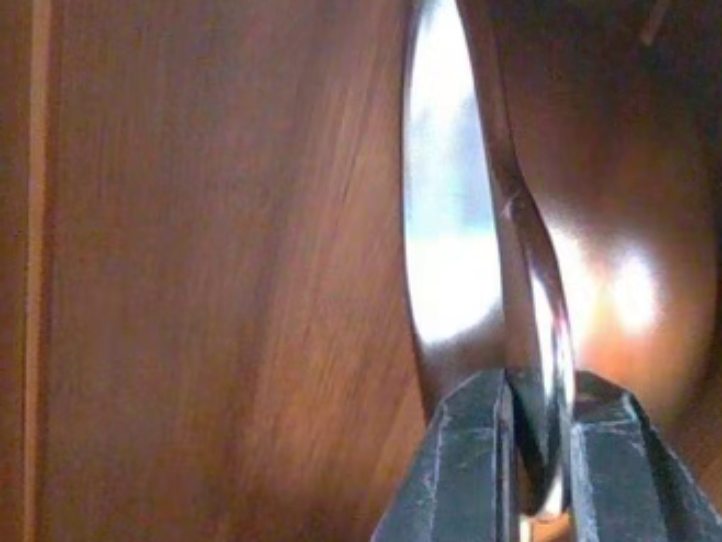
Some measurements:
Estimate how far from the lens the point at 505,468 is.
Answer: 8.8 centimeters.
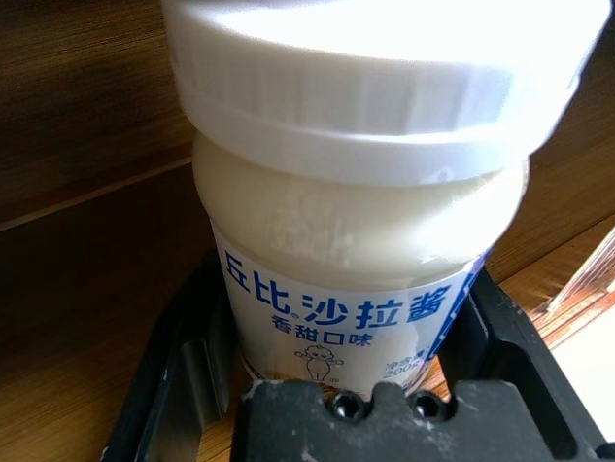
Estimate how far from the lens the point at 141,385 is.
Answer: 6.4 centimeters.
